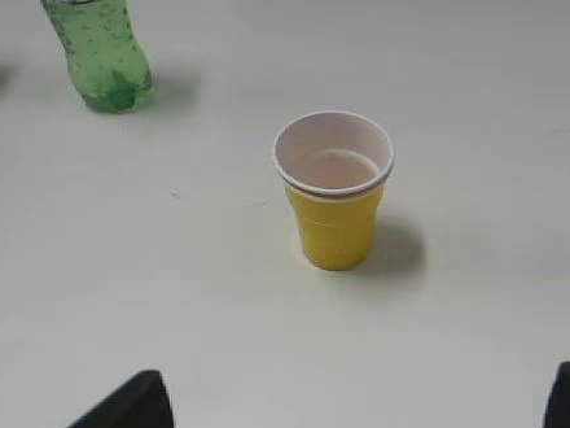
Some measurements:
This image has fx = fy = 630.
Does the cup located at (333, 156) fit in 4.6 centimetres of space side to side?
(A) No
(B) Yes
A
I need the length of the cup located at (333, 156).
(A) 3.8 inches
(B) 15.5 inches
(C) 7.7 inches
A
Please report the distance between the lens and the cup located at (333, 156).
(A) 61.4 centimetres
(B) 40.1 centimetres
B
